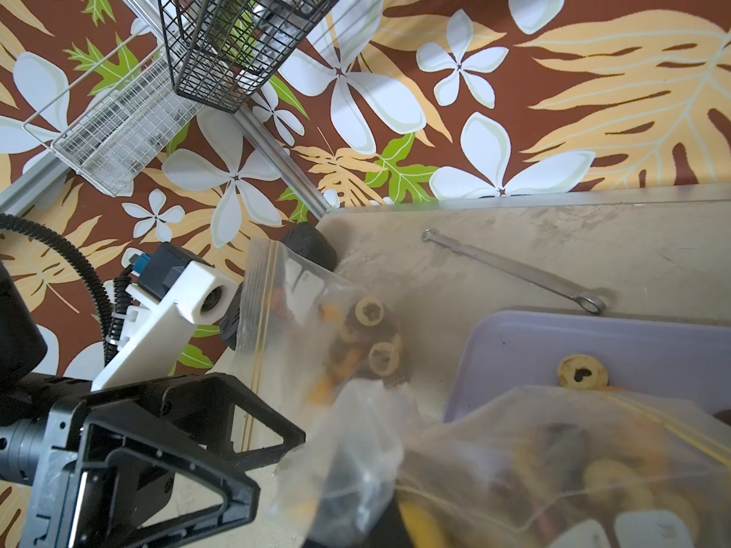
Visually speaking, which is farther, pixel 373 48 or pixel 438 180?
pixel 438 180

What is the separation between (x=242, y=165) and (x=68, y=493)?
2.161 ft

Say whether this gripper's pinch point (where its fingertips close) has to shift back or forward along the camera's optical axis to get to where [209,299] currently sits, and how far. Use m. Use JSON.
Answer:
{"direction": "forward", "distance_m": 0.099}

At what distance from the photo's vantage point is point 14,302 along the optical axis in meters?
0.165

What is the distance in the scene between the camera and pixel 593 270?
28.2cm

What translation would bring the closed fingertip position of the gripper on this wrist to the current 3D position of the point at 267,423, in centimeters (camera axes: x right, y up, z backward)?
(-6.5, -4.6, -11.6)

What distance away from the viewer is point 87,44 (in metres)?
0.487

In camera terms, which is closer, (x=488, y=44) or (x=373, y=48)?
(x=488, y=44)

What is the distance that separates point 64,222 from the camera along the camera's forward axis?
0.506 m

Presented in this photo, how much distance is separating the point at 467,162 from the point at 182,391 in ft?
1.350

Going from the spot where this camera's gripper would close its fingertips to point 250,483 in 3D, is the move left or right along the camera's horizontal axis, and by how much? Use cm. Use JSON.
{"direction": "left", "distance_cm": 4.9}

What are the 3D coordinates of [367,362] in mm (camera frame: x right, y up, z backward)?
(1, -84, -313)

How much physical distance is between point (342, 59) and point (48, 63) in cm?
47.0

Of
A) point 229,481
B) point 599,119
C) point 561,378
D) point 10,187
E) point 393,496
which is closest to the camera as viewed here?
point 393,496

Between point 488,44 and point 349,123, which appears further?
point 349,123

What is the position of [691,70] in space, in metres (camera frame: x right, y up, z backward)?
(0.245, 0.143, -0.240)

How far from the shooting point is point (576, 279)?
0.287m

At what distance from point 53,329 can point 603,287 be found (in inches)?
31.02

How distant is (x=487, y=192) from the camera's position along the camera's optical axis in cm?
45.2

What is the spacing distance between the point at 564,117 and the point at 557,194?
0.295 ft

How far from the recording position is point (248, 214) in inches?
27.68

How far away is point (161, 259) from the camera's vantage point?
179mm

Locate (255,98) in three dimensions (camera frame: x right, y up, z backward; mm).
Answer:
(-220, 325, -602)

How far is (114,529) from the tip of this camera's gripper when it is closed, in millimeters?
122

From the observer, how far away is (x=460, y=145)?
41.6 centimetres

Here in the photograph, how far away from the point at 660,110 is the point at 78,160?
700mm

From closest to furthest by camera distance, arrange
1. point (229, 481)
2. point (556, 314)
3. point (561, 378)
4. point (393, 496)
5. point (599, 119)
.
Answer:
point (393, 496) → point (229, 481) → point (561, 378) → point (556, 314) → point (599, 119)
